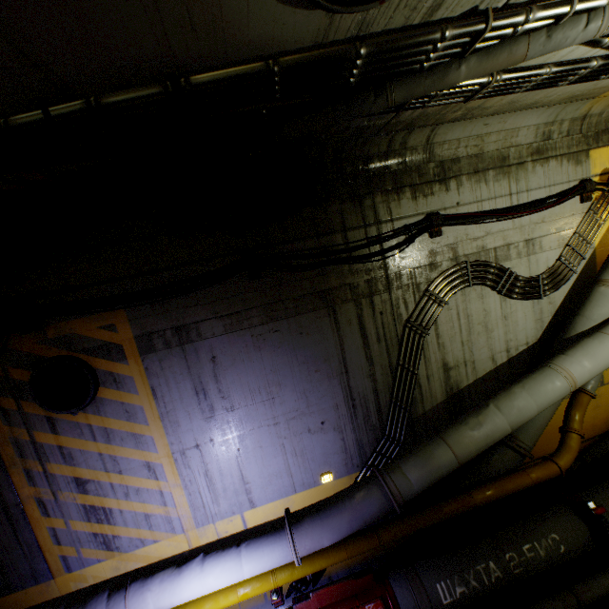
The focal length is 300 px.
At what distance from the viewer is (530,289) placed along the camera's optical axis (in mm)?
5414

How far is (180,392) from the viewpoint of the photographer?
4.54m

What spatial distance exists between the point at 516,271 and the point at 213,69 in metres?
5.56

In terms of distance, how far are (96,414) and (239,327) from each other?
7.71 feet

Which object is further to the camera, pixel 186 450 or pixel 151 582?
pixel 186 450

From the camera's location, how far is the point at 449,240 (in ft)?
16.6

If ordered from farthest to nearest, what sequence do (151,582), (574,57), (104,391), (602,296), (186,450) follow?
(602,296)
(186,450)
(104,391)
(151,582)
(574,57)

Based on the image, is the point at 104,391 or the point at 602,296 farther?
the point at 602,296

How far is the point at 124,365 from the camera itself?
435 centimetres

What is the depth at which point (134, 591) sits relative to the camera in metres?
3.61

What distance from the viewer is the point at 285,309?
4.69m

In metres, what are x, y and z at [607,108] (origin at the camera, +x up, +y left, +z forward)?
(3.32, -5.14, 5.17)

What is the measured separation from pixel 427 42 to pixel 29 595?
26.8ft

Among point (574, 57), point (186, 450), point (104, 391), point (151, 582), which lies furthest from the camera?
point (186, 450)

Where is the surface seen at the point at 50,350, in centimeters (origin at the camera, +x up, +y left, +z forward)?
(-63, 345, 415)

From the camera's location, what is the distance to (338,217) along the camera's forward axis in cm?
467

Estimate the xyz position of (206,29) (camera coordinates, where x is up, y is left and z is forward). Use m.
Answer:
(1.58, 0.56, 1.75)

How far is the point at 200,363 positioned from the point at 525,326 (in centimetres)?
571

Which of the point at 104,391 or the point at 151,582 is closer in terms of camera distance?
the point at 151,582

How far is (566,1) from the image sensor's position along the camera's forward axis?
6.81 ft

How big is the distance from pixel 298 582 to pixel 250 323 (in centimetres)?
460

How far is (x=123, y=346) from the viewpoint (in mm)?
4316

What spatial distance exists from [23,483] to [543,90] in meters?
8.85
